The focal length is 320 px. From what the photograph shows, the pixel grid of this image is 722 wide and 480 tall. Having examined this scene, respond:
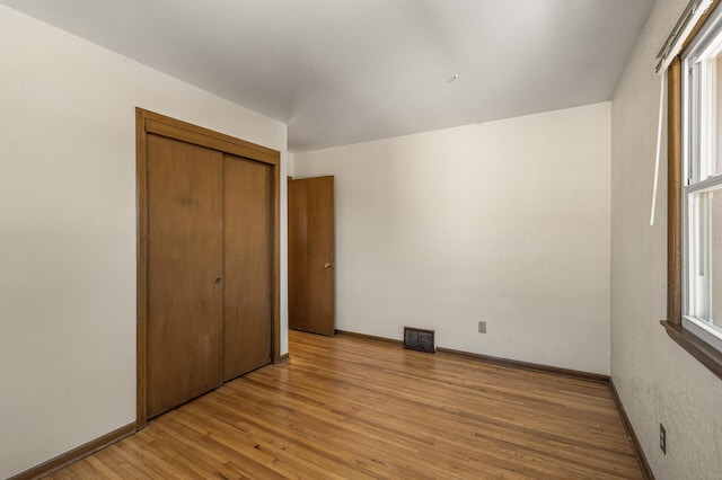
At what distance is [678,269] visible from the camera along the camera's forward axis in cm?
138

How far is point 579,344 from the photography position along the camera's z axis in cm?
304

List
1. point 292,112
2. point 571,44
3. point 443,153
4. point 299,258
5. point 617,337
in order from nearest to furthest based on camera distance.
point 571,44
point 617,337
point 292,112
point 443,153
point 299,258

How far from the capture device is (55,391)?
189 centimetres

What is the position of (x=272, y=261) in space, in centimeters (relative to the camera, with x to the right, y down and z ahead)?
(-93, 23, 341)

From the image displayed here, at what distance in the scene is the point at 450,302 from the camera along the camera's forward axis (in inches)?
145

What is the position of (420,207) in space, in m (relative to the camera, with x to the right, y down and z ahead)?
(0.70, -0.38, 3.85)

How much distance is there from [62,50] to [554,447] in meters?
3.83

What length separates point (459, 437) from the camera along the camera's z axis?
2135mm

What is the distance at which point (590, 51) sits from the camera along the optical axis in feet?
6.93

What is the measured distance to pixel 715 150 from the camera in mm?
1232

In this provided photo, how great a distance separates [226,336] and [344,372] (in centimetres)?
117

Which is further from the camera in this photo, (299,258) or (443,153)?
(299,258)

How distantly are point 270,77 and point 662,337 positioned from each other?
286 centimetres

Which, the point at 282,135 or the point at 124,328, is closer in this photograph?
the point at 124,328

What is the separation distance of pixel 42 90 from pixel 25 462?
6.76ft

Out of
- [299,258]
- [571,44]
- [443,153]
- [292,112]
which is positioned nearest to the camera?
[571,44]

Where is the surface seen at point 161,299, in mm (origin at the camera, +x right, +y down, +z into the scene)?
(-1503, 447, 2449)

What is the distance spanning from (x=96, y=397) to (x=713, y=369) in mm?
3028

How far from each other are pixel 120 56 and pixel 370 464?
3.05 meters

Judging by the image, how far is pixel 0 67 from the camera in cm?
170

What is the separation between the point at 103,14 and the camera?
1.75 metres

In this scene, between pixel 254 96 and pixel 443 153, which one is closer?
pixel 254 96
